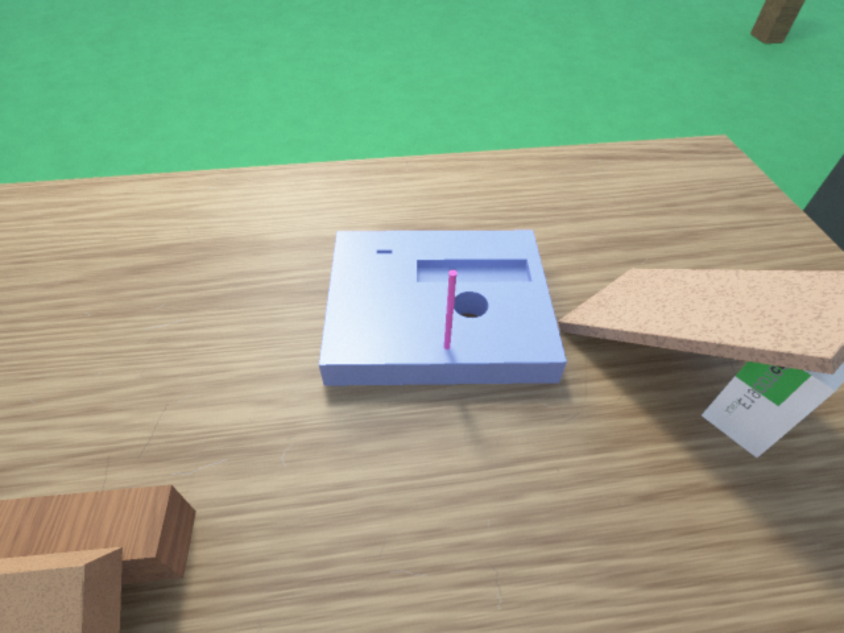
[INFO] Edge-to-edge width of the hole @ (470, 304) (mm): 24
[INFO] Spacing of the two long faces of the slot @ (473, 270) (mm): 23
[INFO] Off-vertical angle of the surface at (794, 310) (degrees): 54
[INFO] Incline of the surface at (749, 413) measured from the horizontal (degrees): 90
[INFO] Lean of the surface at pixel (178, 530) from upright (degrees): 0
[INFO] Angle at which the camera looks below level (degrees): 49
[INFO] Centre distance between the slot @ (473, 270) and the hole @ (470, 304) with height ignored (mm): 33
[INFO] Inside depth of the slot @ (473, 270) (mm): 8
